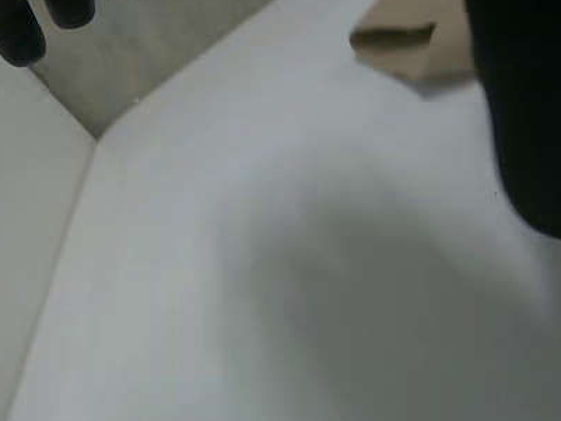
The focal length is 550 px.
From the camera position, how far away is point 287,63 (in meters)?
0.442

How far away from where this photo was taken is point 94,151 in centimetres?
62.3

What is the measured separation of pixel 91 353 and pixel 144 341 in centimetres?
4.8

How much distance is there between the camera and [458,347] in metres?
0.182

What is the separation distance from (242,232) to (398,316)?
12.0 centimetres

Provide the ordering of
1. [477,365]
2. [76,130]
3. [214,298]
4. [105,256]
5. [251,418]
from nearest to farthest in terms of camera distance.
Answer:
1. [477,365]
2. [251,418]
3. [214,298]
4. [105,256]
5. [76,130]

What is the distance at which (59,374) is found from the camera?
1.052 feet

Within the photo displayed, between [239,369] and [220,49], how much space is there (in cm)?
43.7

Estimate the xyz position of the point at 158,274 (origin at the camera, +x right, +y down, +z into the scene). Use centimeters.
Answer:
(-7.3, 3.8, 32.7)

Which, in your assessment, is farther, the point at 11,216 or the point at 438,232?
the point at 11,216

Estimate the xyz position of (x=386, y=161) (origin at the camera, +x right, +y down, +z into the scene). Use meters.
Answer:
(0.051, -0.024, 0.270)

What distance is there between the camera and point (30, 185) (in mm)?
485

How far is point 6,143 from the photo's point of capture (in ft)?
1.597

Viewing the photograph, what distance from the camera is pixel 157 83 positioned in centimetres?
64.3

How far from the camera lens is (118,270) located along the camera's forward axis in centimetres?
36.6

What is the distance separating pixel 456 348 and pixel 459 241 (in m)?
0.045

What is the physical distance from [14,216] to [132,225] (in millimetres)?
120

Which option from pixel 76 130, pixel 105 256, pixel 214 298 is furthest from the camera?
pixel 76 130

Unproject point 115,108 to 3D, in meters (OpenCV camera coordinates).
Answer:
(-0.203, -0.125, 0.653)

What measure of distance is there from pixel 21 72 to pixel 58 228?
0.217m

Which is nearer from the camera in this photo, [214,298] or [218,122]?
[214,298]

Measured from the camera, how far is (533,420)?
0.508 feet

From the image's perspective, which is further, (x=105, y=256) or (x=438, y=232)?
(x=105, y=256)
